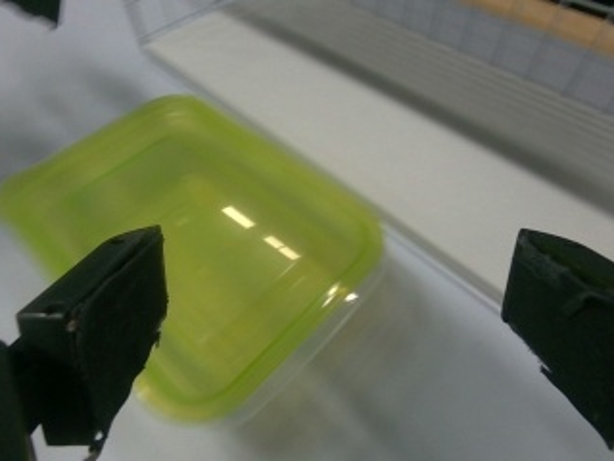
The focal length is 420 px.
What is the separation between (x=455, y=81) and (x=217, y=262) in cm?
20.0

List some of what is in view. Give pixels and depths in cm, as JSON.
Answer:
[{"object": "container", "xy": [194, 250], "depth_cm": 22.2}]

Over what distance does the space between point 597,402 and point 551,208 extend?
0.17m

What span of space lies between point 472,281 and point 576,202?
0.07 m

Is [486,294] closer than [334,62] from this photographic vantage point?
Yes

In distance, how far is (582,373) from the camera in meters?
0.07

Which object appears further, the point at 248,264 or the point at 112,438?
the point at 248,264

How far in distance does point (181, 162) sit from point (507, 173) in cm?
18.5

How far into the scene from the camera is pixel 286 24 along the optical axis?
0.34 meters

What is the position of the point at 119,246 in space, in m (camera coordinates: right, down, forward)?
(-0.036, 0.003, 0.078)

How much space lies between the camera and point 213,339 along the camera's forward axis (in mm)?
193

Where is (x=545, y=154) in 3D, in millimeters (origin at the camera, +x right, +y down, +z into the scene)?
(136, -43, 242)

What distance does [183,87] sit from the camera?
309 millimetres

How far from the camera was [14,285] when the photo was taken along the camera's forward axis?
209 millimetres

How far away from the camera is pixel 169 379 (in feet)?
0.53

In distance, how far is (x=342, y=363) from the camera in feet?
0.61

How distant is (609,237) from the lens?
0.683 feet

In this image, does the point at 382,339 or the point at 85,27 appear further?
the point at 85,27
